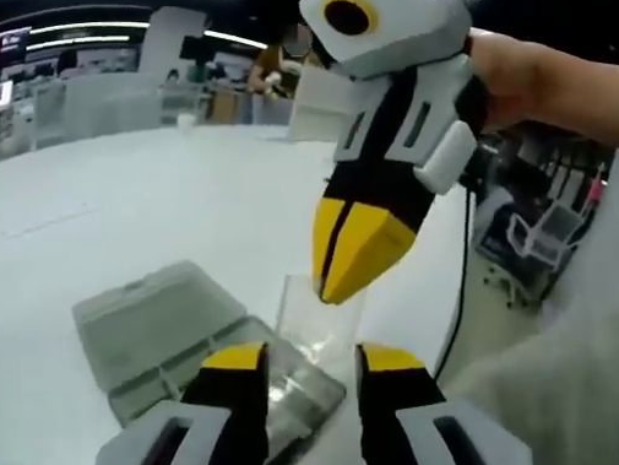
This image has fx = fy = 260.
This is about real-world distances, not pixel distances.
**Question:** What is the Euclidean distance between pixel (379, 351) and pixel (91, 232)?
**Answer:** ~17.5 in

**Question:** Camera distance of pixel (303, 455)?
**Answer:** ~6.4 in

**Question:** How far off is pixel (153, 49) from whoever took this picture?
**Answer:** ~115.4 in

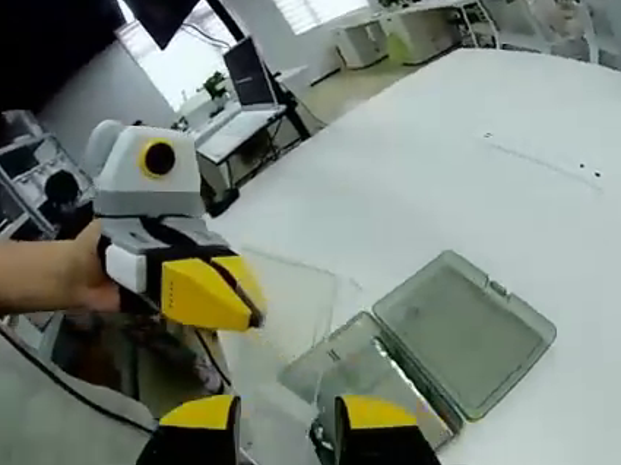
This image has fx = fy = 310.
**Question:** What is the Euclidean distance between pixel (496, 421) and pixel (256, 24)?
**Answer:** ~195.0 in

**Question:** Camera distance of pixel (392, 66)?
**Answer:** ~153.6 in

**Question:** How far off is pixel (256, 24) from whoever took this picture?
**Answer:** ~148.9 in

